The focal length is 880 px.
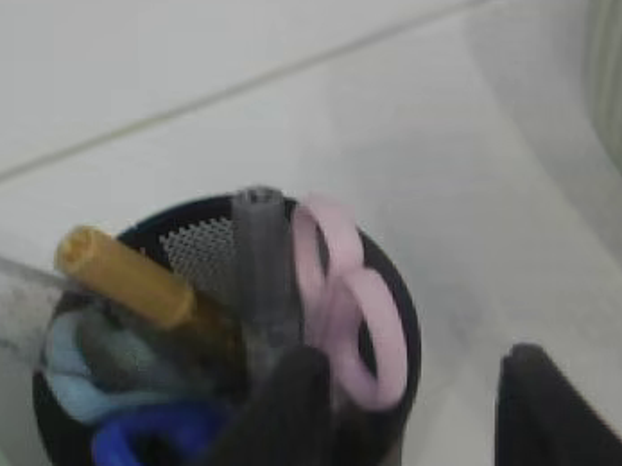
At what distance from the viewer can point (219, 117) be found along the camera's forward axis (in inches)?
14.23

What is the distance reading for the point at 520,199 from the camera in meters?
0.334

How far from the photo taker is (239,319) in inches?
8.83

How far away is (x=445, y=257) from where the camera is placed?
323 millimetres

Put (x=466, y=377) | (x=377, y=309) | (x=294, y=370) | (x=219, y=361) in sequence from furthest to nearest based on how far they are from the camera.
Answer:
(x=466, y=377), (x=219, y=361), (x=377, y=309), (x=294, y=370)

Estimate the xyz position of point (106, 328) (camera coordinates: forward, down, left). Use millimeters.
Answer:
(204, 21, 45)

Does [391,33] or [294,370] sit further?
[391,33]

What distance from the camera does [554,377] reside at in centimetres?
10.7

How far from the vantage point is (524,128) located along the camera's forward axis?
1.161 feet

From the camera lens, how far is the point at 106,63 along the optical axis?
0.378 metres

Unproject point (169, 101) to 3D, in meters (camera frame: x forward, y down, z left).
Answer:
(0.367, -0.054, 0.058)

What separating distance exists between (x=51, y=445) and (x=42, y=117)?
7.96 inches

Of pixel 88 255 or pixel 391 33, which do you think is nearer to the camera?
pixel 88 255

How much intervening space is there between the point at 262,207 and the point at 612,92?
0.161 meters

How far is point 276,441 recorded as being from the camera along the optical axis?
9.3 centimetres

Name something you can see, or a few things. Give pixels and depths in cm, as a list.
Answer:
- pen holder (362, 463): 18.8 cm
- orange-capped stick (129, 287): 20.0 cm

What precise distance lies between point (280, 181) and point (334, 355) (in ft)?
0.519

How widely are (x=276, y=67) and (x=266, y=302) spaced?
18.3 centimetres
